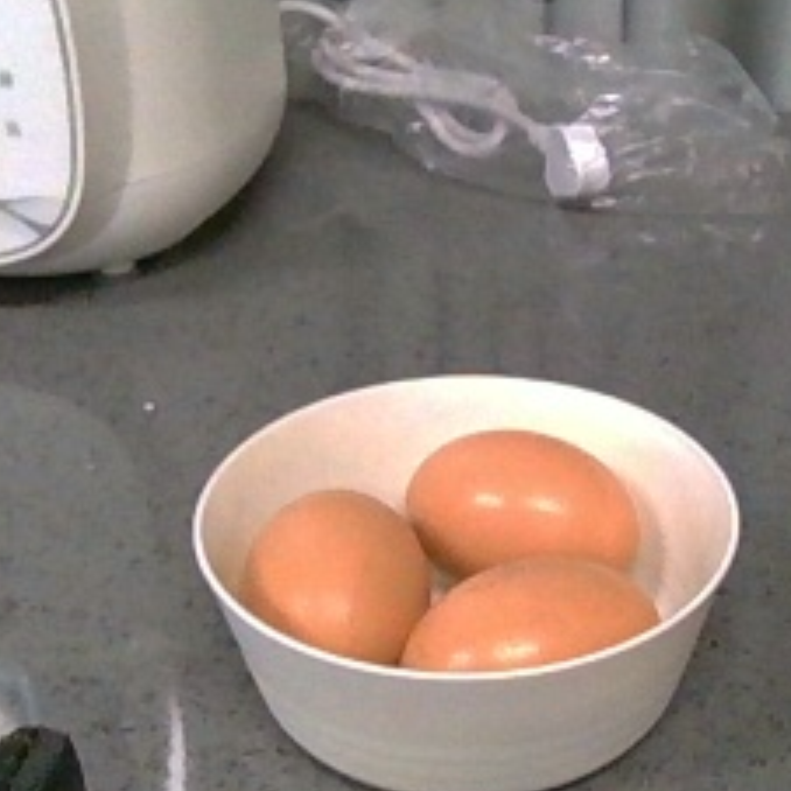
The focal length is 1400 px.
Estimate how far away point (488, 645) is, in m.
0.28
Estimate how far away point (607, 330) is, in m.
0.50
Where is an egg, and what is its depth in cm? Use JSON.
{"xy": [337, 575], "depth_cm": 30.0}
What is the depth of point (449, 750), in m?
0.28
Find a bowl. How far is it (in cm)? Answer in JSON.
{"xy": [470, 736], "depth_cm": 27.5}
